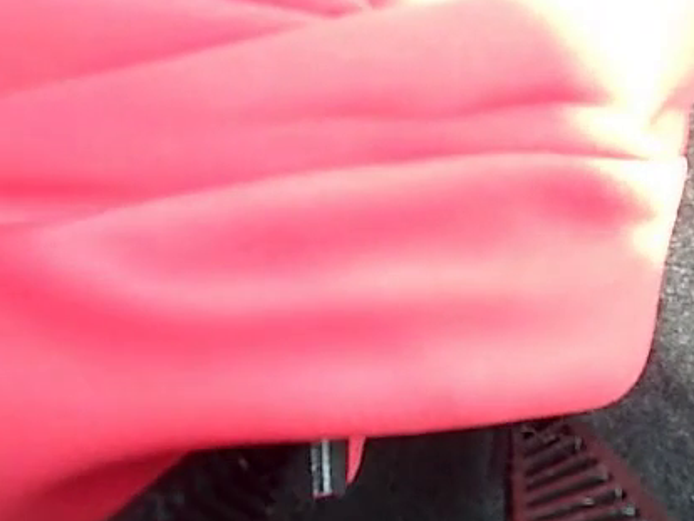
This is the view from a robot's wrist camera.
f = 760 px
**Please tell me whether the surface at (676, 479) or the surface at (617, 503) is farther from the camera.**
Of the surface at (676, 479) and the surface at (617, 503), the more remote from the camera is the surface at (676, 479).

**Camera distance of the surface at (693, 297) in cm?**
In this image, the depth of the surface at (693, 297) is roughly 15.9 cm.

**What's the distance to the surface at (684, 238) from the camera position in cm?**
From where the picture was taken, the surface at (684, 238) is about 15.5 cm away.

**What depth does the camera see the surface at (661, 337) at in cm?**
The surface at (661, 337) sits 16.3 cm from the camera.

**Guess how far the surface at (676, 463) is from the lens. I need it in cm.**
The surface at (676, 463) is at a depth of 16.9 cm.

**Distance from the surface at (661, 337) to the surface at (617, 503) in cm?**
The segment joining the surface at (617, 503) and the surface at (661, 337) has a length of 7.5 cm.

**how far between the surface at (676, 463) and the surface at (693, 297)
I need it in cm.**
The 3D distance between the surface at (676, 463) and the surface at (693, 297) comes to 3.9 cm.

